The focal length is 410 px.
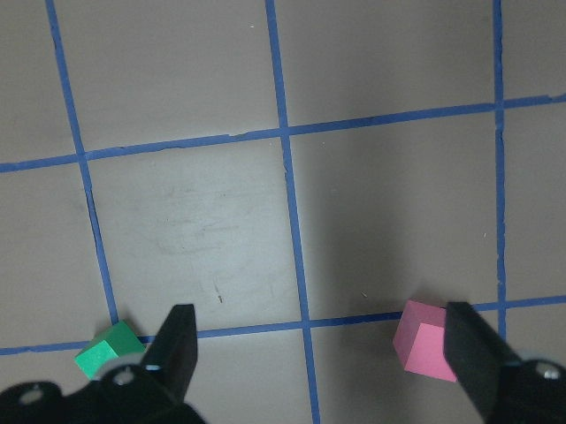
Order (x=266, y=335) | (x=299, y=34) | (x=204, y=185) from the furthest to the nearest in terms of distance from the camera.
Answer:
(x=266, y=335), (x=204, y=185), (x=299, y=34)

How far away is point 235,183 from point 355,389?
0.998 feet

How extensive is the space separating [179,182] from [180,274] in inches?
4.46

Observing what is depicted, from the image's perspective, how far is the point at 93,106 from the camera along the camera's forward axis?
0.467 m

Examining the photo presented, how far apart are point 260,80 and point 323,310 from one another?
0.922ft

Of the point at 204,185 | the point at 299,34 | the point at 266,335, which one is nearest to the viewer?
the point at 299,34

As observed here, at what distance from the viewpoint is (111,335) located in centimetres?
48.7

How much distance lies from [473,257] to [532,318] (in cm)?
11.0

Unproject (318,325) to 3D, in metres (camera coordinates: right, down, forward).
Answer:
(0.036, 0.143, 0.512)

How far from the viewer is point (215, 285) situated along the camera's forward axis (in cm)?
50.6

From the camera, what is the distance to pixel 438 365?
0.450 m

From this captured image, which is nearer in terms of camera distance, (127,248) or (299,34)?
(299,34)

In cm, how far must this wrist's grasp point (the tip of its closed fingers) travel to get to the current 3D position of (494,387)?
6.7

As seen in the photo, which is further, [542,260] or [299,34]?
[542,260]

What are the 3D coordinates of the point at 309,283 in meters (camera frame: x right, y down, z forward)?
(0.024, 0.088, 0.502)

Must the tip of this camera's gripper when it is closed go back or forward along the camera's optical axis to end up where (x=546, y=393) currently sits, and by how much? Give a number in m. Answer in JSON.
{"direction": "back", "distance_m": 0.069}

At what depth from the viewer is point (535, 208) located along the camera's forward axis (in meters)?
0.475

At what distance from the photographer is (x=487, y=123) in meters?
0.458

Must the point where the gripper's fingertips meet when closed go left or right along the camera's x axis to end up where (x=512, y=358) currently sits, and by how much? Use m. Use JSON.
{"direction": "right", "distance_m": 0.047}

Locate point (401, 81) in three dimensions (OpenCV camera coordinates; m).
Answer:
(0.122, -0.141, 0.452)

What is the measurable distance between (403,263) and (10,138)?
48.3 cm

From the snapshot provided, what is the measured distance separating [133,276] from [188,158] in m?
0.162

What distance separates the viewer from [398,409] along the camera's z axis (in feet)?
1.746

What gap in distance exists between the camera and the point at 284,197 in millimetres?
482

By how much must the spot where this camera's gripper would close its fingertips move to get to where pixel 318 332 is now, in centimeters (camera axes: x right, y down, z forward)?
(2.4, 11.3, 35.5)

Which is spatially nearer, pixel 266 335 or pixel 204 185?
pixel 204 185

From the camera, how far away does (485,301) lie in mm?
499
